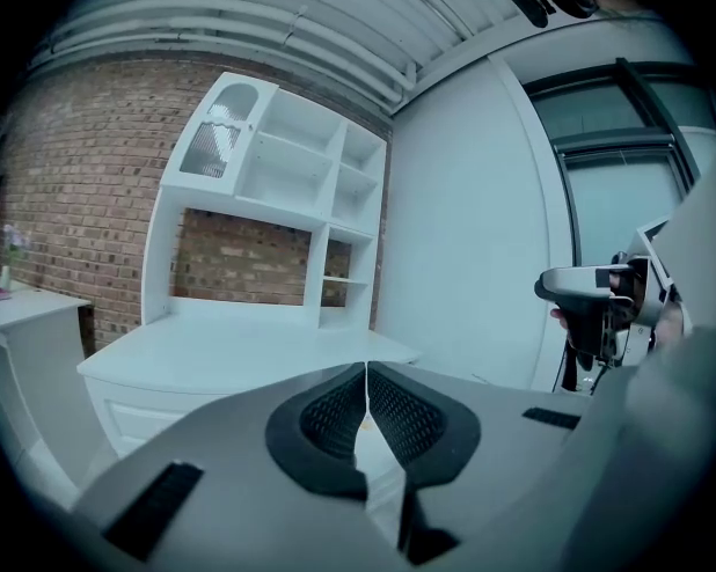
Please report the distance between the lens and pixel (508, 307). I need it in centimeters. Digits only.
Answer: 61.5
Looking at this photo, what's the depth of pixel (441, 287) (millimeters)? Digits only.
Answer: 904
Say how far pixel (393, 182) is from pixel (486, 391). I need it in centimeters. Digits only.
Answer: 152.2
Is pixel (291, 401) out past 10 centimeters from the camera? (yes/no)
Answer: no
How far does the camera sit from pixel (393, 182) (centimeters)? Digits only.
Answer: 127.5
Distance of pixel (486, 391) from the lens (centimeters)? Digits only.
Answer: 6.3
